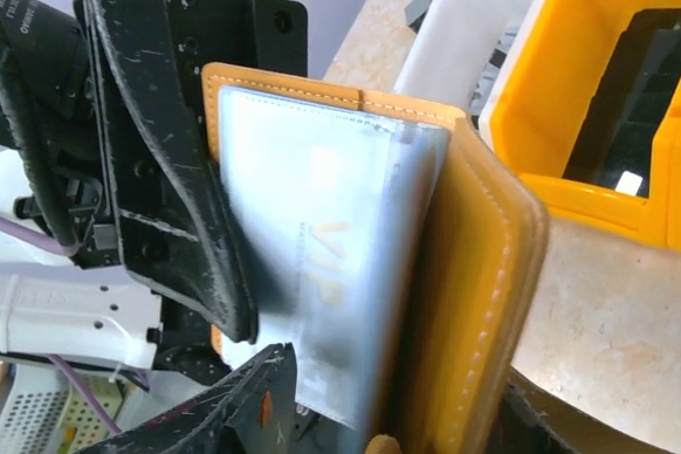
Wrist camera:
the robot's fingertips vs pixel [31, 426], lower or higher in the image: higher
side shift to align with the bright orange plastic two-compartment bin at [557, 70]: 0.117 m right
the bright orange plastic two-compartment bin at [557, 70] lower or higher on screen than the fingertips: higher
